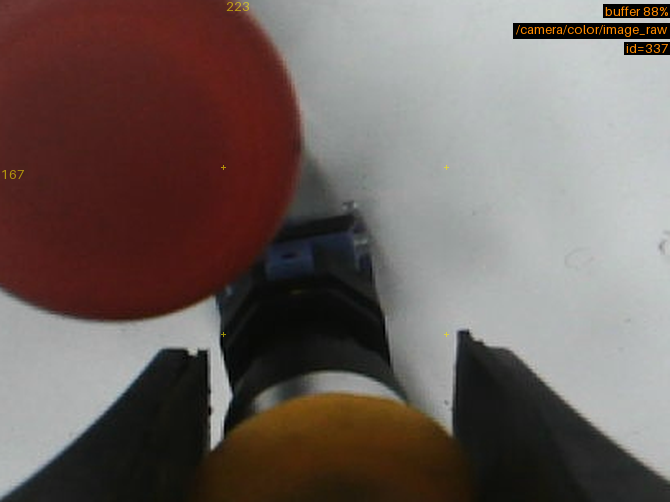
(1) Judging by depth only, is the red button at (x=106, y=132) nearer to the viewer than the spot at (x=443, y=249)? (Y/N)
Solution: Y
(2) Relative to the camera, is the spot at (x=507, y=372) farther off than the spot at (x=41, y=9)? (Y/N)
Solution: Y
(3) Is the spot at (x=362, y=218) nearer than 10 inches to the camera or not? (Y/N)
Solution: Y
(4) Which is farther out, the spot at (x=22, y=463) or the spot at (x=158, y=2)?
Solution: the spot at (x=22, y=463)
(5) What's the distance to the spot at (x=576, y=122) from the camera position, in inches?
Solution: 6.8 inches
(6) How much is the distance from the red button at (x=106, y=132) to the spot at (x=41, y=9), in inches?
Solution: 0.5 inches
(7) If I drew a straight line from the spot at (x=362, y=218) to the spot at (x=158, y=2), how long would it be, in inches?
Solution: 3.9 inches
